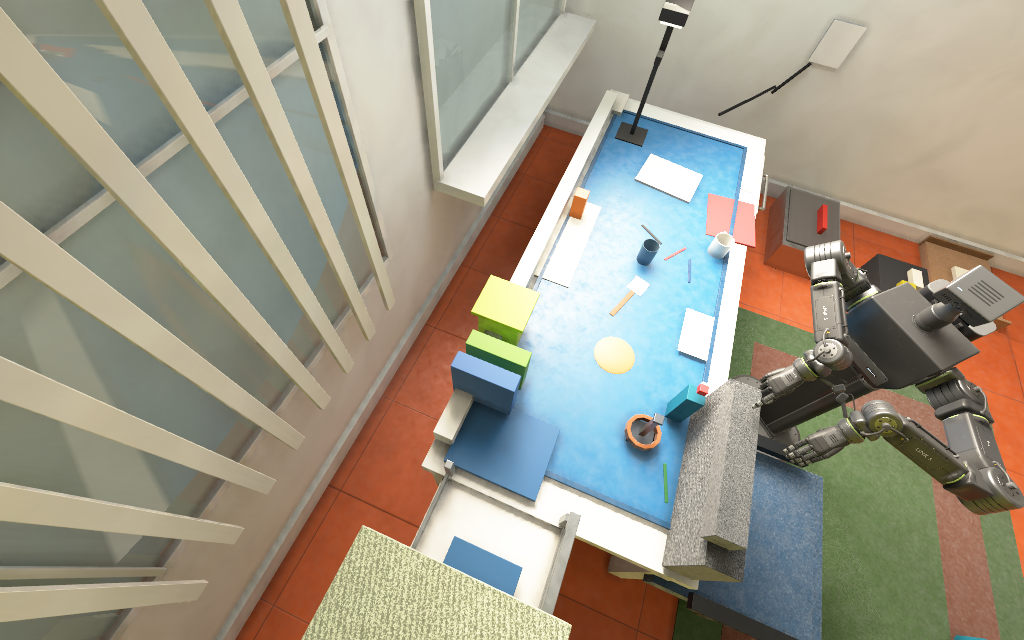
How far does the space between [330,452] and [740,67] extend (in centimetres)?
339.9

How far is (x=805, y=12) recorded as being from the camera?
97.00 inches

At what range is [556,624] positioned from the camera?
40.50 inches

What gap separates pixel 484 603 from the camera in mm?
1039

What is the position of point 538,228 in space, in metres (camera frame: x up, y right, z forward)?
(0.411, 0.119, 1.903)

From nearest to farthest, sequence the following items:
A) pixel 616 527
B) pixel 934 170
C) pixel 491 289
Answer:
pixel 616 527 < pixel 491 289 < pixel 934 170

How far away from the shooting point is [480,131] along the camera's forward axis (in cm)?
215.5

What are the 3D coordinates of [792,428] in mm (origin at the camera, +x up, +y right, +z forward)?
(-547, 1415, 2140)

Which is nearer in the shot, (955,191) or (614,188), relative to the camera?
(614,188)

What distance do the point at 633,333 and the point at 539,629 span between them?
109.0 centimetres

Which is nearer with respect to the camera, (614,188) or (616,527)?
(616,527)

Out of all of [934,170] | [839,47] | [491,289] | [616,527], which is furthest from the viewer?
[934,170]

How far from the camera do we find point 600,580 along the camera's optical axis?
1.957 meters

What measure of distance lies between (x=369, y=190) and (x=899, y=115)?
3.292 metres

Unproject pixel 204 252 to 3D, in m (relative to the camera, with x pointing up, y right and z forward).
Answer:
(0.133, -0.605, 0.835)

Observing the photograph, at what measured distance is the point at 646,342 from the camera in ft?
5.671

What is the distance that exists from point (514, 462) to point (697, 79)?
9.627 feet

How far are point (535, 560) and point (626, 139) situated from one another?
83.82 inches

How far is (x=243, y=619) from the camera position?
1.757m

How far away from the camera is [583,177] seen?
221.4 centimetres

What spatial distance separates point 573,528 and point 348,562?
59.9 centimetres

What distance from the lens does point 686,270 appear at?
193.7cm

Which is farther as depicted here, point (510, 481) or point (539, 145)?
point (539, 145)
